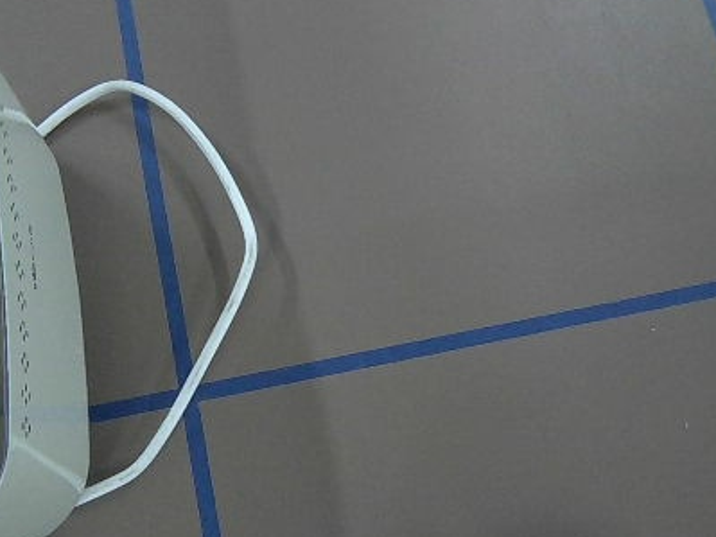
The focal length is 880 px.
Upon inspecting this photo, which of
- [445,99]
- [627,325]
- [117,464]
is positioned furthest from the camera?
[445,99]

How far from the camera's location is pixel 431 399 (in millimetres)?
502

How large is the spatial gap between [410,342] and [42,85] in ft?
0.904

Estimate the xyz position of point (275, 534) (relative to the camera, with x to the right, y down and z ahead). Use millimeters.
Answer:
(-44, 144, 479)

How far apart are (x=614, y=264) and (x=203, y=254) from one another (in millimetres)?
247

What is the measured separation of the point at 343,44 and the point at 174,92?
0.363 ft

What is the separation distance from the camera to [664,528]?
0.486 m

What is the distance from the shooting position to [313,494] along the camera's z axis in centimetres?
48.5

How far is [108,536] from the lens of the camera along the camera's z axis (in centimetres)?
47.6

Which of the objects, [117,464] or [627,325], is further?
[627,325]

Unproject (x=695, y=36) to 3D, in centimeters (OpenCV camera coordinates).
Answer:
(22.6, -15.6, 57.6)

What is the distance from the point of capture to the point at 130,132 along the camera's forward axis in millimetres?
542

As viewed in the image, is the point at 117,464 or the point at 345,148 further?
the point at 345,148

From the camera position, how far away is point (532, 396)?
50.5cm

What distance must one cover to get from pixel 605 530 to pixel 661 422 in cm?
7.1

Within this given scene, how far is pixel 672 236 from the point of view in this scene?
535 mm

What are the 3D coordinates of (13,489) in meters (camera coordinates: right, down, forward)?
(-0.140, 0.090, 0.365)

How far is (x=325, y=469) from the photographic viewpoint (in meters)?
0.489

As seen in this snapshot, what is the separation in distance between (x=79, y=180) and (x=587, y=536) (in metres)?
0.359

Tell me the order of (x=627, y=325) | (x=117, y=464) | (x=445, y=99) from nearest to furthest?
(x=117, y=464)
(x=627, y=325)
(x=445, y=99)

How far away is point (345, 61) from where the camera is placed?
0.560 m

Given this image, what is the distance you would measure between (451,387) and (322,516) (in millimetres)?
102
